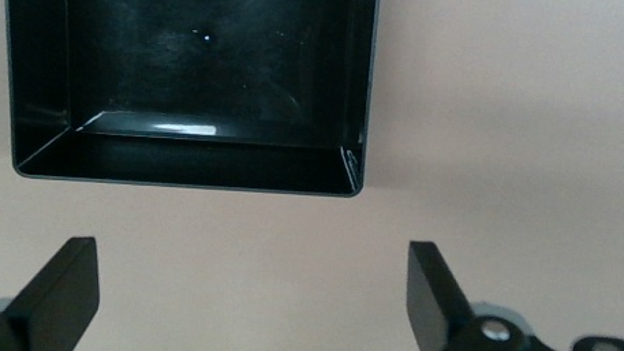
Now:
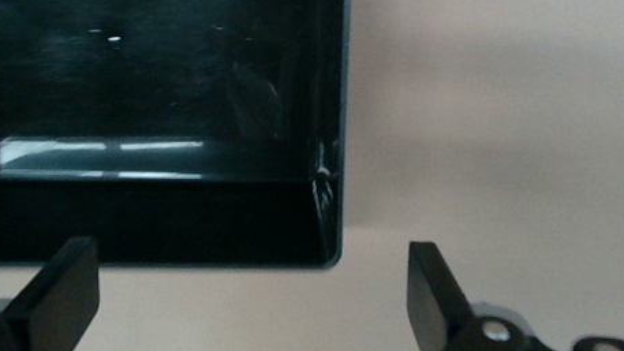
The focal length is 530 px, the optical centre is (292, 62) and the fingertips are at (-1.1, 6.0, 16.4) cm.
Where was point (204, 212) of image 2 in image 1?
[265, 160]
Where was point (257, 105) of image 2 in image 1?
[303, 91]
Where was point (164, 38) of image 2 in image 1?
[242, 39]
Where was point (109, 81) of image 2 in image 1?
[201, 67]
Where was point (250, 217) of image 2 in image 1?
[298, 165]
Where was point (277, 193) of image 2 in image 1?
[315, 154]
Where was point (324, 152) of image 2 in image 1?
[349, 131]
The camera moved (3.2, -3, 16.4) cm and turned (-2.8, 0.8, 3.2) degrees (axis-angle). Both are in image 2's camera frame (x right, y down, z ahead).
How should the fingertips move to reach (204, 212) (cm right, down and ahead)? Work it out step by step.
Same point in image 1: (265, 160)
Lens distortion: small
Without the rotation = (265, 160) rotated by (2.8, -0.8, -3.2) degrees = (263, 135)
Parallax in y = 135 - 212 = -77 px
Pixels from centre = 135 - 62 = 73 px
Depth = (focal length · move down - pixels from centre · move ahead) / parallax = (530 · (-3) - 73 · 16.4) / (-77) = (-1590 - 1197.2) / (-77) = -2787.2 / (-77) = 36.2 cm
Right of the camera = (x - centre x) · depth / focal length = (204 - 292) · 36.2 / 530 = -6.0 cm
Down from the camera = (y - centre y) · depth / focal length = (212 - 62) · 36.2 / 530 = 10.2 cm
Offset = (right, down, depth) - fingertips = (-6.0, 10.2, 36.2) - (-1.1, 6.0, 16.4) = (-4.9, 4.2, 19.8) cm
Between the fingers? no
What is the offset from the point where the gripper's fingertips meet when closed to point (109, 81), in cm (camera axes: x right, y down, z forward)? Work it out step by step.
Same point in image 1: (201, 67)
Lens distortion: small
Without the rotation = (201, 67) rotated by (2.8, -0.8, -3.2) degrees = (193, 46)
Parallax in x = 193 - 109 = 84 px
Pixels from centre = 193 - 292 = -99 px
Depth = (focal length · move right - pixels from centre · move ahead) / parallax = (530 · 3.2 - (-99) · 16.4) / 84 = (1696 - (-1623.6)) / 84 = 3319.6 / 84 = 39.5 cm
Right of the camera = (x - centre x) · depth / focal length = (109 - 292) · 39.5 / 530 = -13.6 cm
Down from the camera = (y - centre y) · depth / focal length = (81 - 62) · 39.5 / 530 = 1.4 cm
Offset = (right, down, depth) - fingertips = (-13.6, 1.4, 39.5) - (-1.1, 6.0, 16.4) = (-12.5, -4.6, 23.1) cm
Between the fingers? no
